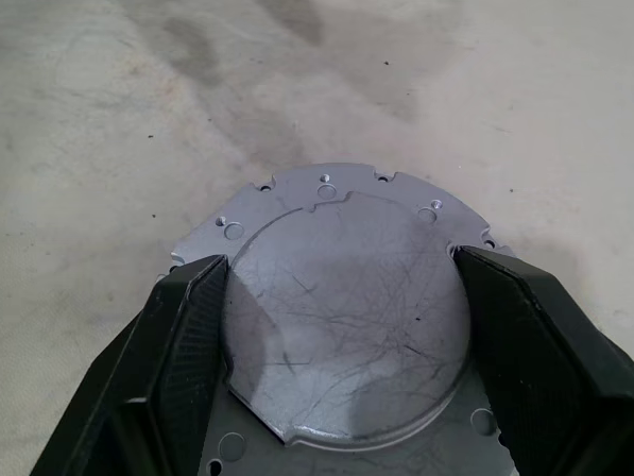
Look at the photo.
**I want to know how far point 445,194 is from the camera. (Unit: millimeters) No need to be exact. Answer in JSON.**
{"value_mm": 119}

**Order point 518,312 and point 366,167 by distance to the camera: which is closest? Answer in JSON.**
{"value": "point 518,312"}

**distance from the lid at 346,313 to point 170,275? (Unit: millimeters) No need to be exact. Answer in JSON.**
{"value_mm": 39}

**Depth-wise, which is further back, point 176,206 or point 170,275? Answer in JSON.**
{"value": "point 176,206"}

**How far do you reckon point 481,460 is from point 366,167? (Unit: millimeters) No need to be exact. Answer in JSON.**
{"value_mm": 78}

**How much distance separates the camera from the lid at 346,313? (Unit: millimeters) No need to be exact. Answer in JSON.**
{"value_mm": 94}

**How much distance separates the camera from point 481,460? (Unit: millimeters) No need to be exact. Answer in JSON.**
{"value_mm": 81}

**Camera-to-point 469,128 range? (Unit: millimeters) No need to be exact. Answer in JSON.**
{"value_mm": 179}

